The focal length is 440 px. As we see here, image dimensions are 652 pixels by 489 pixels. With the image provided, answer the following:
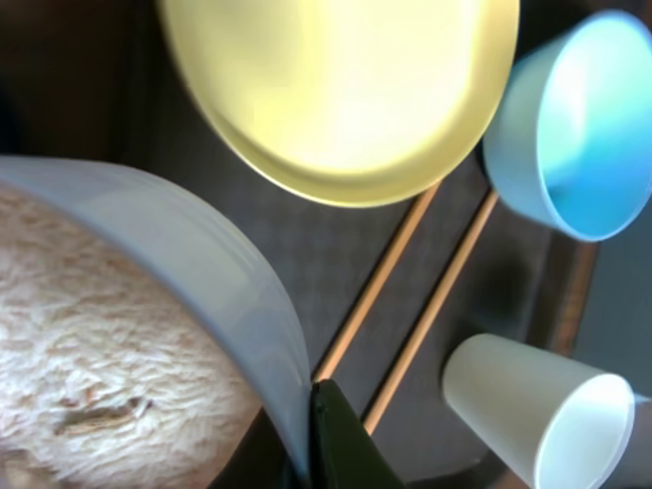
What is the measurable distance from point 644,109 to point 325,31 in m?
0.205

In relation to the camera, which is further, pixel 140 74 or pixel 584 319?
pixel 584 319

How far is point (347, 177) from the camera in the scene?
232mm

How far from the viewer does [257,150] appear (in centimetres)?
20.9

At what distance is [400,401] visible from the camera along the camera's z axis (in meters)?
0.291

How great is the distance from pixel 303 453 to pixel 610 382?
242mm

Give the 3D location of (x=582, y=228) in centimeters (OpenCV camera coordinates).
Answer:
(14.9, -0.9, 26.5)

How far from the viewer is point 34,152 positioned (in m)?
0.172

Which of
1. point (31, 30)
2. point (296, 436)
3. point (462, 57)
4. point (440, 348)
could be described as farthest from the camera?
point (440, 348)

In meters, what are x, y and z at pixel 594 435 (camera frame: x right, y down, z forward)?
(0.157, 0.112, 0.265)

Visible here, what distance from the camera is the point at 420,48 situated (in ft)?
0.790

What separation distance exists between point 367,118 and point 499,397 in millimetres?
174

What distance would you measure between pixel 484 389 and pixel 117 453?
220 mm

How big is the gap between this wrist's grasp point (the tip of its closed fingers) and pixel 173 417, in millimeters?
38

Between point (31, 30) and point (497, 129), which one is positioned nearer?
point (31, 30)

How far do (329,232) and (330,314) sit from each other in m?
0.047

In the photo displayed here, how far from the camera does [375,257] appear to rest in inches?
10.17

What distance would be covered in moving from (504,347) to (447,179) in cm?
11.2

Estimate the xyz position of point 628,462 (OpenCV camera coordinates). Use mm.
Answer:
(297, 215, 447)

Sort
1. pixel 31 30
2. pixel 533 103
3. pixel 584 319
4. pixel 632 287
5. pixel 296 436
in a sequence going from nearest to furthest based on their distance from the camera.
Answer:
pixel 296 436 < pixel 31 30 < pixel 533 103 < pixel 632 287 < pixel 584 319

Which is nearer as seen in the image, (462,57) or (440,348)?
(462,57)

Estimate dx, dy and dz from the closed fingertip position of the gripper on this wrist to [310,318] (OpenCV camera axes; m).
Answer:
(-0.003, 0.007, 0.152)

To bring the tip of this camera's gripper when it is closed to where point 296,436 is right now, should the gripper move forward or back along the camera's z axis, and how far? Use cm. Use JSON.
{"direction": "back", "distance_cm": 2.9}

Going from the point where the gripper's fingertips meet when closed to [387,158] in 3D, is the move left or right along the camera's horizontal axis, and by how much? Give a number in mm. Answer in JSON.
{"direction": "right", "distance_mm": 40}

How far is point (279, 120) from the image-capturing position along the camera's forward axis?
8.38 inches

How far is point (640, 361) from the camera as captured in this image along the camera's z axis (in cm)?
32.4

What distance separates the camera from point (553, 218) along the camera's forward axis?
0.241 meters
